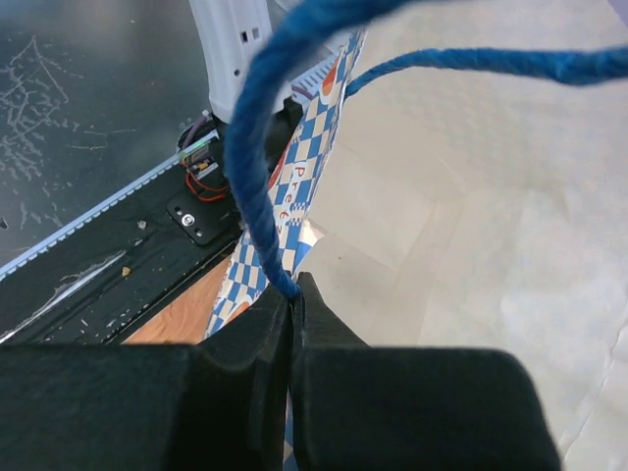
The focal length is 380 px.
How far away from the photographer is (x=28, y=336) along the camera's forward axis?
373 millimetres

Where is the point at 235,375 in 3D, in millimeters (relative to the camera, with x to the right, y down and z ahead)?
(-8, 16, 43)

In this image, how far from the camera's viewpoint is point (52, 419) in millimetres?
30

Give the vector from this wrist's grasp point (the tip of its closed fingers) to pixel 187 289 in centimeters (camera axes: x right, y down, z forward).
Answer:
(-13.0, 4.3, 27.3)

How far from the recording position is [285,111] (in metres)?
0.35

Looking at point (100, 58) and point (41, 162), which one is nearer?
point (41, 162)

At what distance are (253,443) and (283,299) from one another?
5.3 centimetres

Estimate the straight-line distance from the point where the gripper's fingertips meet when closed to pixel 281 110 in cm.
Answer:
23.7

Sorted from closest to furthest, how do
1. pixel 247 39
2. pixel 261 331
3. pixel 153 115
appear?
pixel 261 331 < pixel 247 39 < pixel 153 115

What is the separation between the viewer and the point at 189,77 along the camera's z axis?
0.52 metres

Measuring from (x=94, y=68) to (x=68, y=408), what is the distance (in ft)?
1.90

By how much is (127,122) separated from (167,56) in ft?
0.38

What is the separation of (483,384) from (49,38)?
24.61 inches

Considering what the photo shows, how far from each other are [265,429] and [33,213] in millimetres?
468

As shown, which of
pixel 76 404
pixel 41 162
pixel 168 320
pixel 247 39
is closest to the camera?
pixel 76 404

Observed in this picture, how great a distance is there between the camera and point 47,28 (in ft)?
1.58

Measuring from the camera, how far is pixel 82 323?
388 millimetres

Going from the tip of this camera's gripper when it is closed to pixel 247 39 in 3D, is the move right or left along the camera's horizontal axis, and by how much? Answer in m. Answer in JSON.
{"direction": "left", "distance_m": 0.044}

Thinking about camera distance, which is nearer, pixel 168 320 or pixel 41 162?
pixel 168 320

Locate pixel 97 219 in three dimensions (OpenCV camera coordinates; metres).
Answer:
(-0.241, -0.016, 0.428)

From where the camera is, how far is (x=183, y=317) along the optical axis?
0.41 meters

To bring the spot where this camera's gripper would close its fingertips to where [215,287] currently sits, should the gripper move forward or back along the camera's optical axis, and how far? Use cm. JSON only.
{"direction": "forward", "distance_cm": 27.9}

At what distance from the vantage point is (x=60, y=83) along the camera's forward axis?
477 millimetres

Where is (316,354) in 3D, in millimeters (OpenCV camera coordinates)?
(0, 11, 34)

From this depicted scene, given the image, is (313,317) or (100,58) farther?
(100,58)

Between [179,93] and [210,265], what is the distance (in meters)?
0.24

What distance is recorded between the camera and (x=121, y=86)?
494 millimetres
